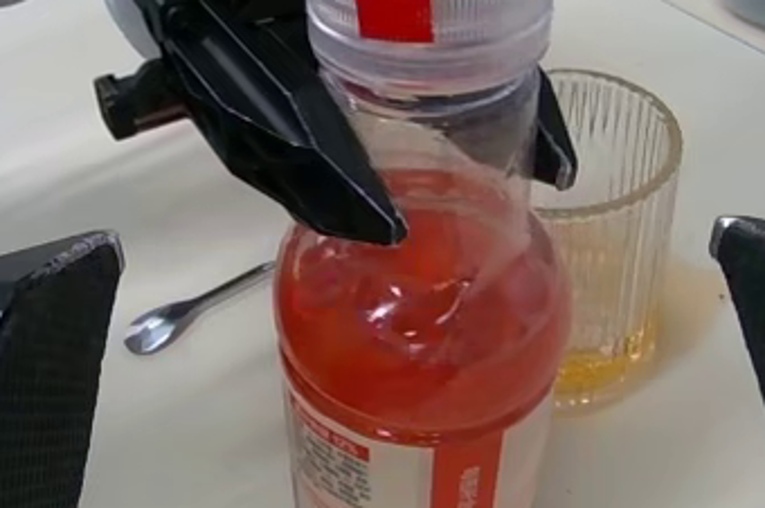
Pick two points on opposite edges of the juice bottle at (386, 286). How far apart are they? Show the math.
Real size ≈ 5.7 cm
Endpoints: (277, 286), (568, 286)
Size in pixels = 568 - 277 = 291 px
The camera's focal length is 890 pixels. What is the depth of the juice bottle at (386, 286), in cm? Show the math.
Distance from the camera = focal length * real size / size in pixels = 890 * 5.7 / 291 = 17.4 cm
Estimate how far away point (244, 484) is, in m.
0.282
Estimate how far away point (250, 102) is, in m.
0.167
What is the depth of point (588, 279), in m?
0.245
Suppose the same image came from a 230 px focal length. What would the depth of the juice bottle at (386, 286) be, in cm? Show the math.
Distance from the camera = focal length * real size / size in pixels = 230 * 5.7 / 291 = 4.5 cm
